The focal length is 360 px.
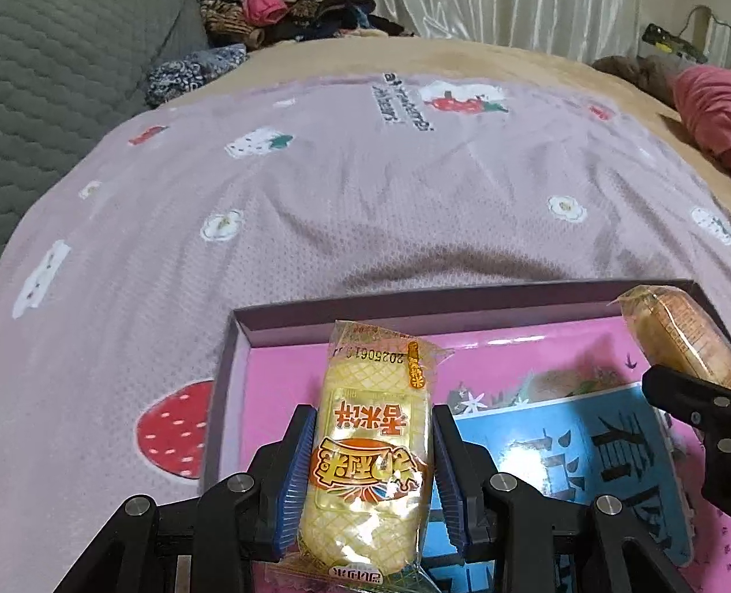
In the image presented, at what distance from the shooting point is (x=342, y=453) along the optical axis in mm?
99

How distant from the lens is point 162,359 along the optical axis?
0.18m

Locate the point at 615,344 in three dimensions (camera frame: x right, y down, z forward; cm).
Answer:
(15.2, 2.7, 17.7)

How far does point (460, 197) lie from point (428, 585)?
0.25 m

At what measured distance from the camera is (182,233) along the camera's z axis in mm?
253

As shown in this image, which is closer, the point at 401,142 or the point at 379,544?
the point at 379,544

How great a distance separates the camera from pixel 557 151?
0.33 m

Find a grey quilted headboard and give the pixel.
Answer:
[7, 101]

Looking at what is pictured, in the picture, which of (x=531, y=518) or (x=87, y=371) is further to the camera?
(x=87, y=371)

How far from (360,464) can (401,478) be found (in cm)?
1.3

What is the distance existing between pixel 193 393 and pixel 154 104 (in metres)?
0.90

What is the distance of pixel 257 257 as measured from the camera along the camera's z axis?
22.9 cm

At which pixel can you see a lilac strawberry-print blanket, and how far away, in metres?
(353, 188), 0.273 metres

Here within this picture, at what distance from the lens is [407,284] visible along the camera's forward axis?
0.21 metres

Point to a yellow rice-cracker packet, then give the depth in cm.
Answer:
(373, 447), 10.1 cm

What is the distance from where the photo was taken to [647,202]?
0.26m

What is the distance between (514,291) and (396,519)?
13.4 centimetres

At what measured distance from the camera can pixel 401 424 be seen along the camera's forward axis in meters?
0.11

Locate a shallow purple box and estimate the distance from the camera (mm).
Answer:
(439, 306), 182 mm

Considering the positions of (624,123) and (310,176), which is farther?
(624,123)

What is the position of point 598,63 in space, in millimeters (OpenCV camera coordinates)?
(983, -1041, 1046)
